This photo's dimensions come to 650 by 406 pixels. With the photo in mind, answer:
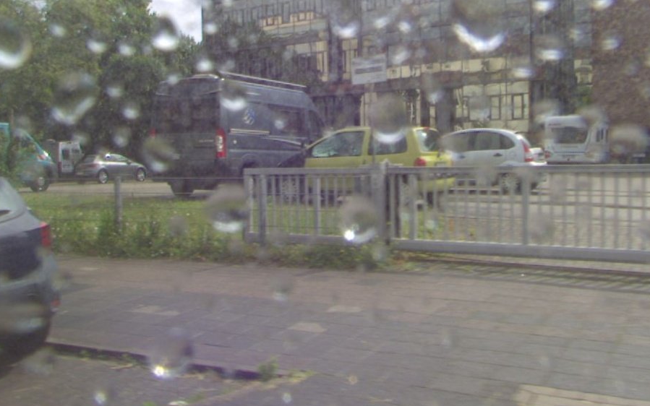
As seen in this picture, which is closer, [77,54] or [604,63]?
[77,54]

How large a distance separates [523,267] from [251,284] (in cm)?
302

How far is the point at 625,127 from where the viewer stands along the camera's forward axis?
41335 mm

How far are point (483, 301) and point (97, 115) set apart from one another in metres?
46.4

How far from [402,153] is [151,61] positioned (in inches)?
1413

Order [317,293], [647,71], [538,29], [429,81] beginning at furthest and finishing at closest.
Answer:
1. [429,81]
2. [538,29]
3. [647,71]
4. [317,293]

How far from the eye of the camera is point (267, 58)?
53055 millimetres

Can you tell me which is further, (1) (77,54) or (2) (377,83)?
(1) (77,54)

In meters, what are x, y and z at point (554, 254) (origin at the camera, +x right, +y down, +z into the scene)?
(2.51, 0.54, 8.00)

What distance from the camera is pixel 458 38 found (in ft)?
150

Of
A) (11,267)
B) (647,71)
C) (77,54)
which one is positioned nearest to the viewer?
(11,267)

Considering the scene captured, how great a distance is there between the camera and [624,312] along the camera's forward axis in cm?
612

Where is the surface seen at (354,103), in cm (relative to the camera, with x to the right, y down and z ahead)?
(201, -677, 4998)

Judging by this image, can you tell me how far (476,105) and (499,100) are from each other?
2.22m

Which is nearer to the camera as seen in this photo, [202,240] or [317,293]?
[317,293]

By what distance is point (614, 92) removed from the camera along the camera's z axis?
4150 centimetres

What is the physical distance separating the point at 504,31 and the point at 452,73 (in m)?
4.04

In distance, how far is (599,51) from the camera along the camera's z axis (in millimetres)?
41743

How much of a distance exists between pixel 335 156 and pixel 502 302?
690 cm

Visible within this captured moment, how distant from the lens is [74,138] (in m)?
52.2

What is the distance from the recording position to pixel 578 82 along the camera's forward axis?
4691 cm

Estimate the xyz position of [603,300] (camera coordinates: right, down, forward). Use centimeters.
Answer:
(249, 84, 658)

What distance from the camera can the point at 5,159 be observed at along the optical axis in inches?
559
